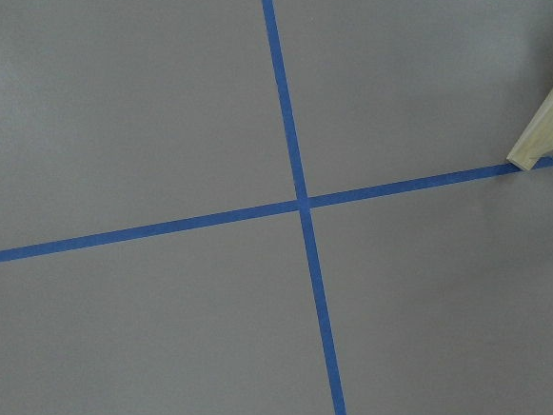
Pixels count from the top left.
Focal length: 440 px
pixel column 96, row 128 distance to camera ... 0.412 m
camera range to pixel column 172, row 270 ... 0.400 m
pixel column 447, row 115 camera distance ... 0.412 m
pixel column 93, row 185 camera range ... 0.408 m
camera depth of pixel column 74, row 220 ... 0.405 m
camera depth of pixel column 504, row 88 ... 0.413 m
